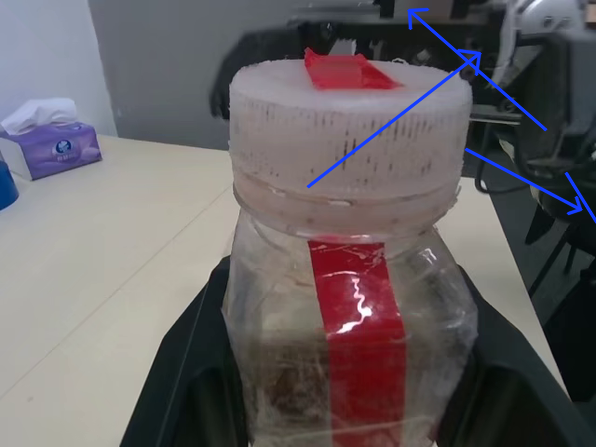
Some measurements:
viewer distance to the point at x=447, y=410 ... 6.5 centimetres.
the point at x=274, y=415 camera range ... 6.3 centimetres.
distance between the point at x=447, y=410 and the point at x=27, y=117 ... 74.4 centimetres.
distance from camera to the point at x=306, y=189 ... 5.7 centimetres.
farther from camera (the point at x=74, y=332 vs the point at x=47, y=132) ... The point at x=47, y=132.
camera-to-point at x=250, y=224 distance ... 6.6 centimetres.
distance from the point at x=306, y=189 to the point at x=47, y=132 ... 69.6 centimetres.
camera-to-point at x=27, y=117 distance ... 60.2 centimetres.
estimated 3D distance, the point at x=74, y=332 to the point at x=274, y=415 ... 32.2 centimetres.
